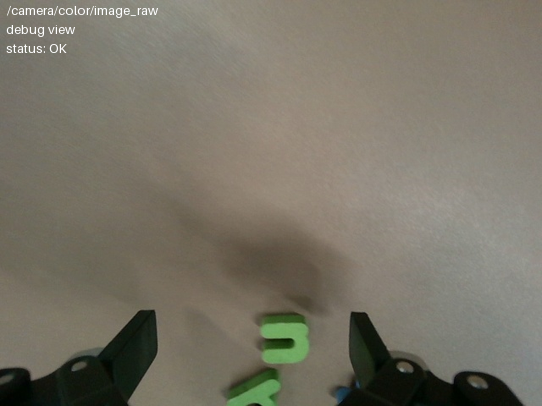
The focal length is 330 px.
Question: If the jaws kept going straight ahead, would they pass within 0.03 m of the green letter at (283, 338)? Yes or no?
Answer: yes

